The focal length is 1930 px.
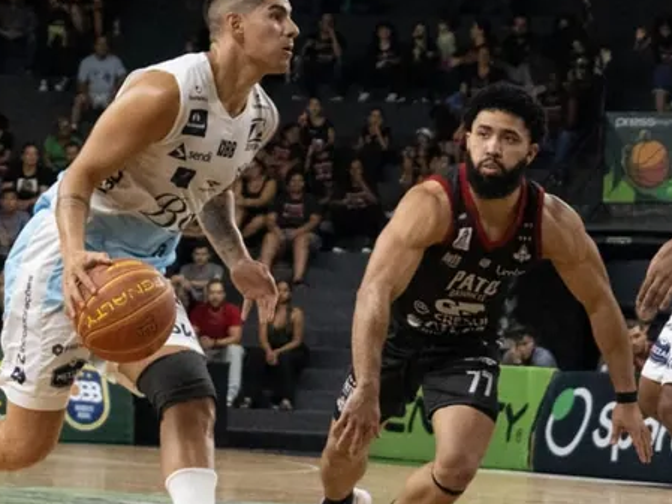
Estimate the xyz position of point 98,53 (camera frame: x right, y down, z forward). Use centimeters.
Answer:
(-317, -265, 2575)

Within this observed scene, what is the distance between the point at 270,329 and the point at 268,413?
93 cm

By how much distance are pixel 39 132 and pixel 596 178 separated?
7947 mm

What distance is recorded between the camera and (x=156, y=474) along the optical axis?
14.6 m

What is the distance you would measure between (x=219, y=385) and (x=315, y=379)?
83.0 inches

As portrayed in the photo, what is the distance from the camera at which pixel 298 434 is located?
66.4 ft

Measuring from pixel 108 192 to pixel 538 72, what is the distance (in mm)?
17698

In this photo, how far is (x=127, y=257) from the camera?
7.12 m

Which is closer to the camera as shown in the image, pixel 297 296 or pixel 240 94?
pixel 240 94

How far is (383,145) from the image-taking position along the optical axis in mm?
24082

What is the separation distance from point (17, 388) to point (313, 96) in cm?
1876

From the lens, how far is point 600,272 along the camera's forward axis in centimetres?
786

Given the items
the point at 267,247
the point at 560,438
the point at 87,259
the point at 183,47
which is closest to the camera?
the point at 87,259

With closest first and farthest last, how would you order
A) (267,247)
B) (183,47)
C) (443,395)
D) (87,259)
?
(87,259), (443,395), (267,247), (183,47)

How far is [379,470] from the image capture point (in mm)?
16873

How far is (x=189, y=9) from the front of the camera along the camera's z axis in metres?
28.5

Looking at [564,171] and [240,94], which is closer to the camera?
[240,94]

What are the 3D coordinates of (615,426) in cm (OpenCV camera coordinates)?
(115, 72, 787)

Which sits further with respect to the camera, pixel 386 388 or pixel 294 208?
pixel 294 208

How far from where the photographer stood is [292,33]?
7.05 m

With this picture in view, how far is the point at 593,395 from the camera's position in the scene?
1742 centimetres

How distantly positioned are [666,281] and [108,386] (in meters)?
13.1

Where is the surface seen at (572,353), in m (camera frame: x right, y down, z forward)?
(2.79, 1.20, 22.73)
